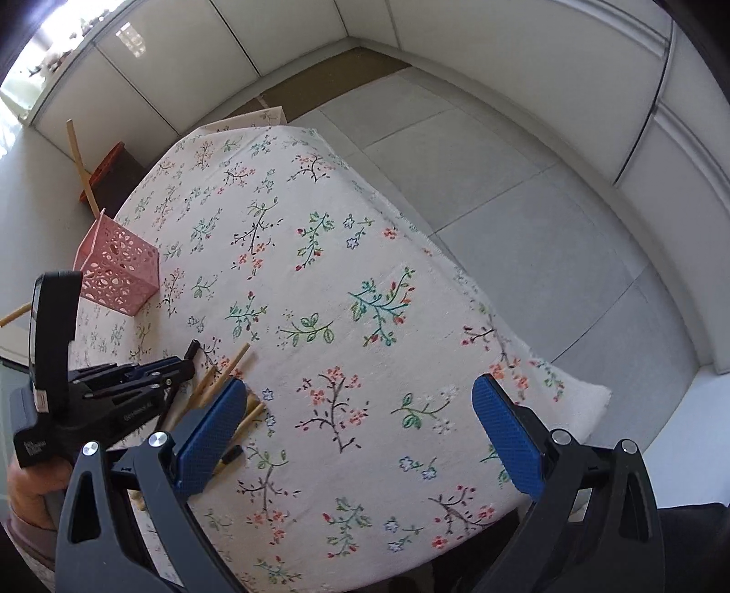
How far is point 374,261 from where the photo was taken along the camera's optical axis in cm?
19.6

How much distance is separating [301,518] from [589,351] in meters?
0.468

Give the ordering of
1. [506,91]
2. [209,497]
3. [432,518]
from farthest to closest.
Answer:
[506,91] > [209,497] > [432,518]

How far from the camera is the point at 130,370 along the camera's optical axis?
0.591ft

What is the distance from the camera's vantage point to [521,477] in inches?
2.50

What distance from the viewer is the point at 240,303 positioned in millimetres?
220

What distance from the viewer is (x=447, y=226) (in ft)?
1.584

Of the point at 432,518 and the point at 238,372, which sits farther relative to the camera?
the point at 238,372

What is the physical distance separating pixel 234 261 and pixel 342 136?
1.844 feet

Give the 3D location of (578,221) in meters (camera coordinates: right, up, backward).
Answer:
(0.422, 0.155, -0.408)

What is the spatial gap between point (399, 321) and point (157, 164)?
503 millimetres

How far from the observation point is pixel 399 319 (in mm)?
179

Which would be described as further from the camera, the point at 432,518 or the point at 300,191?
the point at 300,191

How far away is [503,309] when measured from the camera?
16.27 inches

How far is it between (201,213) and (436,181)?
0.437 metres

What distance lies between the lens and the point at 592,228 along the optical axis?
396 millimetres

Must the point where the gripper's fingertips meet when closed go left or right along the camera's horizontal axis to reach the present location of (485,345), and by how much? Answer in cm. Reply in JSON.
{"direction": "right", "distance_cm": 7.5}

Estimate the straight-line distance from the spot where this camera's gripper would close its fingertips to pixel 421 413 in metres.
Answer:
0.054

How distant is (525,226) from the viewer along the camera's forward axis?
441 millimetres

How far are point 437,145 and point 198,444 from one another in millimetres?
659

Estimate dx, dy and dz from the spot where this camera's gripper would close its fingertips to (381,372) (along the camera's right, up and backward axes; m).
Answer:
(0.012, -0.008, -0.043)

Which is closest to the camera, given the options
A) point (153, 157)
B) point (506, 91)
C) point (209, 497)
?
point (209, 497)

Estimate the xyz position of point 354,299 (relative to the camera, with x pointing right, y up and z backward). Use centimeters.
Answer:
(-0.4, 0.2, -19.2)

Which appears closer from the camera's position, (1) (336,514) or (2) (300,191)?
(1) (336,514)

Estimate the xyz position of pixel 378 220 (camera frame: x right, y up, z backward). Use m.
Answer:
(0.014, 0.062, -0.209)

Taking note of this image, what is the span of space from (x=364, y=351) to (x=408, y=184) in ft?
1.494

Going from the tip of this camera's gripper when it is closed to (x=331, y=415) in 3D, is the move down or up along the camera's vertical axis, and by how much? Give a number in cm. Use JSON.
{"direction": "down", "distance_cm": 3.7}
